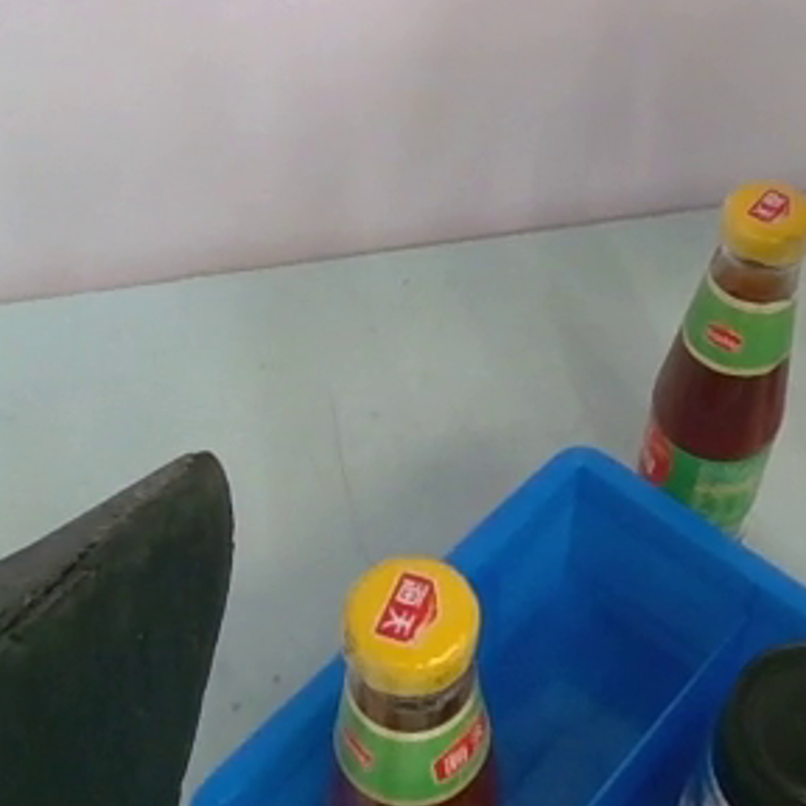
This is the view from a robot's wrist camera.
[request] Check whether the width of the yellow cap at (409, 636) is under 0.05 meters.
[reply] Yep.
[request] From the camera, how far is the black-lidded jar at (804, 782)? Use a full sentence.
[reply] The black-lidded jar at (804, 782) is at a depth of 0.351 meters.
[request] How far is the yellow cap at (409, 636) from me, looking through this camera? Use a full sentence.
[reply] Relative to the camera, the yellow cap at (409, 636) sits at a depth of 0.282 meters.
[request] Estimate, in the real 3D scene, the distance from the blue divided plastic tray at (633, 608) to the black-lidded jar at (804, 782). Use a full sentence.
[reply] Going straight from the blue divided plastic tray at (633, 608) to the black-lidded jar at (804, 782) covers 0.150 meters.
